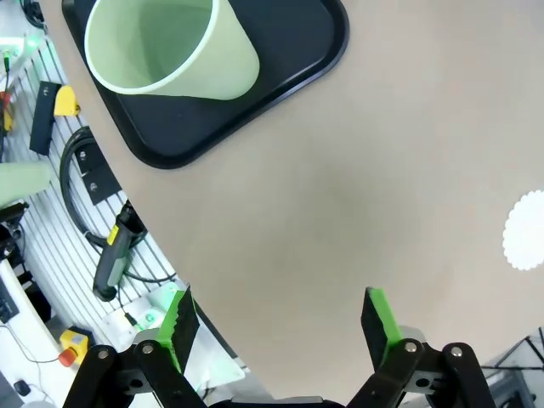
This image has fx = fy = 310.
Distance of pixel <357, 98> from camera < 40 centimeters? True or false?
true

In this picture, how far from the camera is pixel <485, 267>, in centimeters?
29.2 centimeters or so.

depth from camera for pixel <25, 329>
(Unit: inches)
22.4 inches or so.

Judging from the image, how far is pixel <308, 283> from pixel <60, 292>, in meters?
About 0.623 meters apart.

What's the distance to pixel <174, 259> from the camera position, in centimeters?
Close to 34.7 centimeters.

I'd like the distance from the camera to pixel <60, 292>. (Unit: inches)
Somewhere near 23.4 inches.

